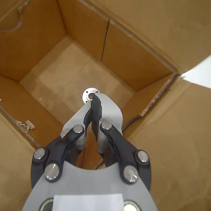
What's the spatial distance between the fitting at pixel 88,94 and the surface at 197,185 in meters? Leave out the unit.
0.269
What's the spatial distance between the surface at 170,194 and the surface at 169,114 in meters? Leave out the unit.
0.093
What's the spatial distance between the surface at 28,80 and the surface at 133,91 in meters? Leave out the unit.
0.324
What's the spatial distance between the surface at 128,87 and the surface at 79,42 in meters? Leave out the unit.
0.201
